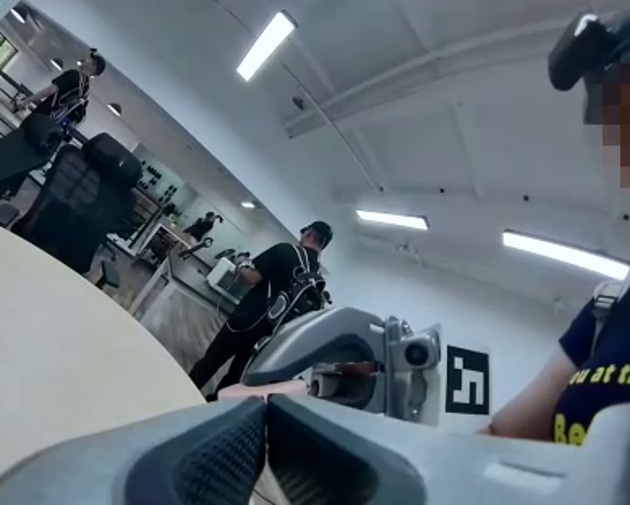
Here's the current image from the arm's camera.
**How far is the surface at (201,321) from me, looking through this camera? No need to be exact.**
I'd estimate 325 cm.

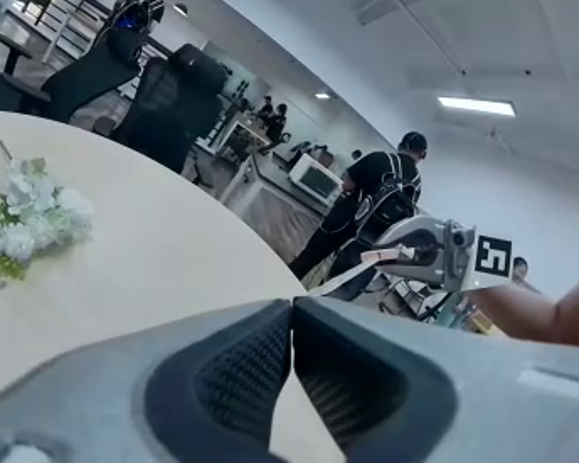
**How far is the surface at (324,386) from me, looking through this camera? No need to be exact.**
I'd estimate 9 cm.

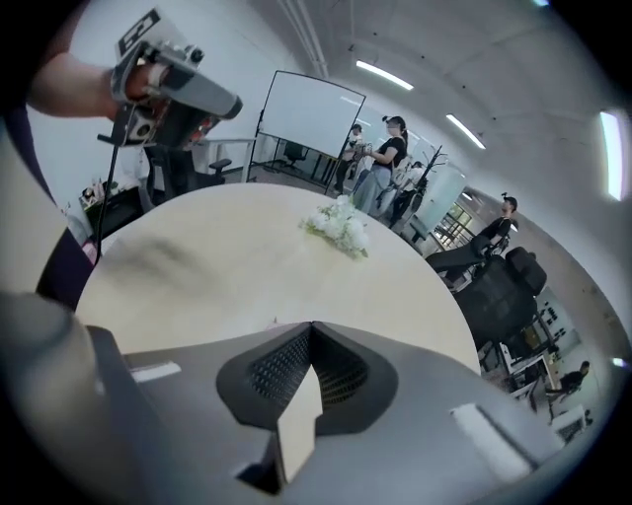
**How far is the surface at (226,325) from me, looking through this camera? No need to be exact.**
I'd estimate 17 cm.

